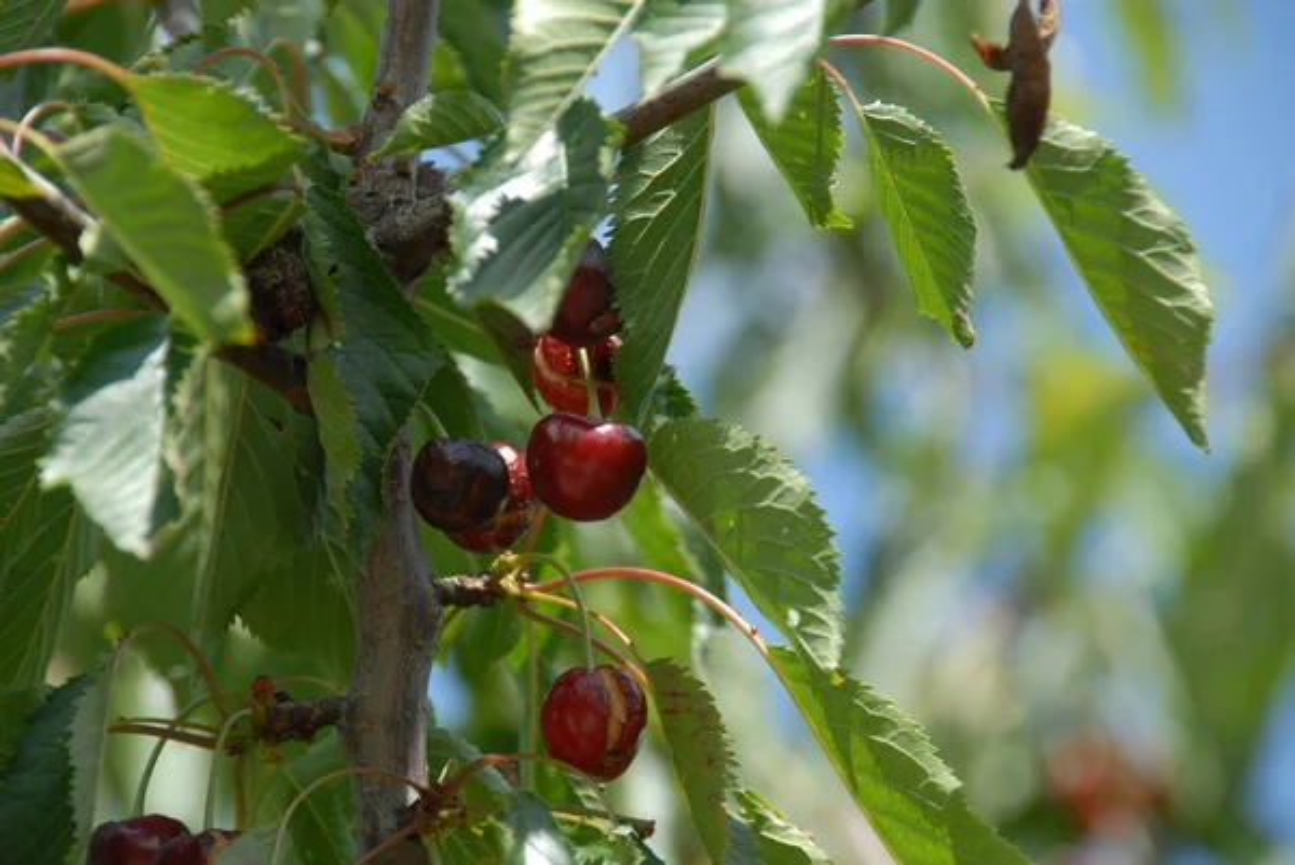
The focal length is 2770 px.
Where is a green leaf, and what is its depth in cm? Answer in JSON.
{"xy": [367, 350], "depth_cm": 51.1}
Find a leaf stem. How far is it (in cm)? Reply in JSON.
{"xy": [911, 50], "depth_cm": 53.8}
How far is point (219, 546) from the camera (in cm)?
57.1
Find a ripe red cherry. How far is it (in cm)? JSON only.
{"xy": [585, 464], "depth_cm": 52.5}
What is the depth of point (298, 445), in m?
0.550
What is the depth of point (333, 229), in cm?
50.9
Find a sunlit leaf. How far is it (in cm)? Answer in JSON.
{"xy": [1129, 264], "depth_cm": 54.5}
